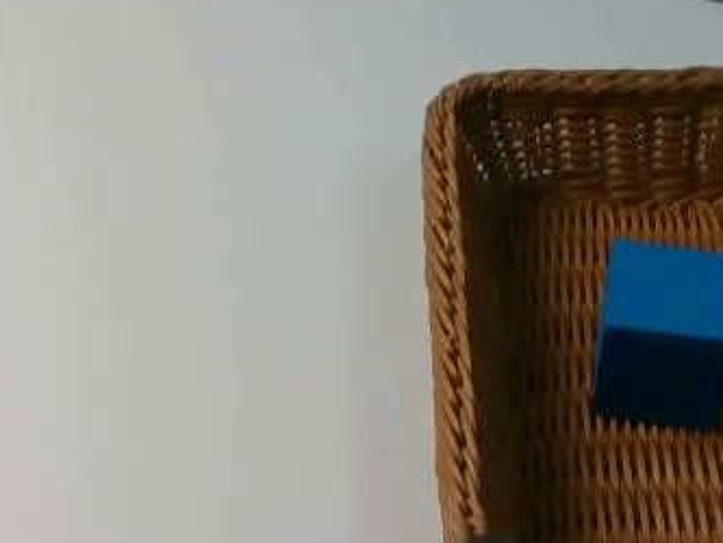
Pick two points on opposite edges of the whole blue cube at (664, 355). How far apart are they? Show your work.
Real size ≈ 7.0 cm
Edge pixels: (655, 422), (679, 247)
Size in the image = √((679 - 655)² + (422 - 247)²) = 177 px
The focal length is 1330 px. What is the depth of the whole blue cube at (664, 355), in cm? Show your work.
Depth = focal length · real size / size in the image = 1330 · 7.0 / 177 = 52.6 cm
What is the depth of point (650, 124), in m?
0.630
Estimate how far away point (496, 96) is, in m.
0.619
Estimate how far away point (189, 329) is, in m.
0.588
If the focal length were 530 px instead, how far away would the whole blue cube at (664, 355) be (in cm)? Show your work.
Depth = focal length · real size / size in the image = 530 · 7.0 / 177 = 21.0 cm
